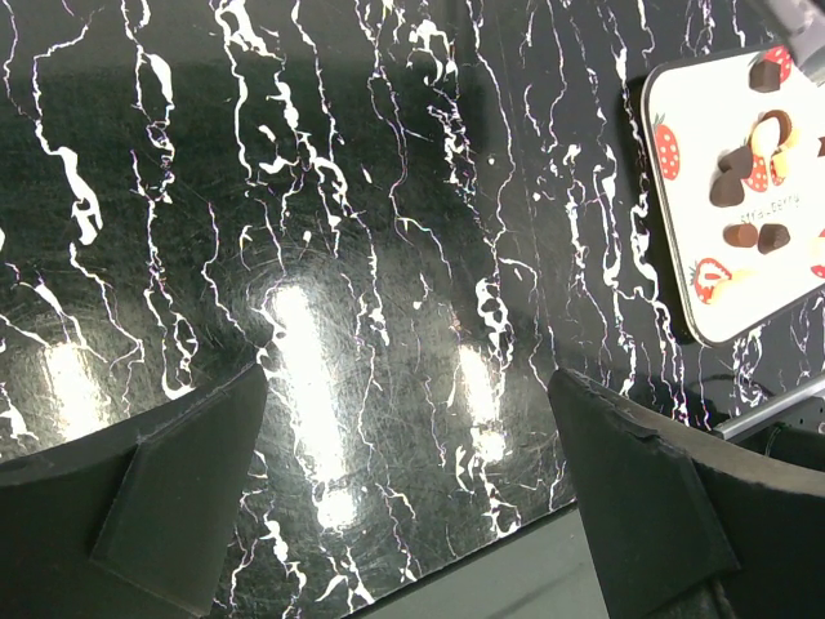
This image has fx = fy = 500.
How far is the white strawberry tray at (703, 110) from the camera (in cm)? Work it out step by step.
Actual size ≈ 26.6 cm
Opposite edges: (723, 54), (775, 312)
Size in pixels = sqrt((775 - 723)^2 + (312 - 54)^2) = 263 px
Depth = focal length * actual size / size in pixels = 500 * 26.6 / 263 = 50.6 cm
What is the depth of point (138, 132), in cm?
28.4
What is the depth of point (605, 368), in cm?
43.8
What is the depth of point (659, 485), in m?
0.09
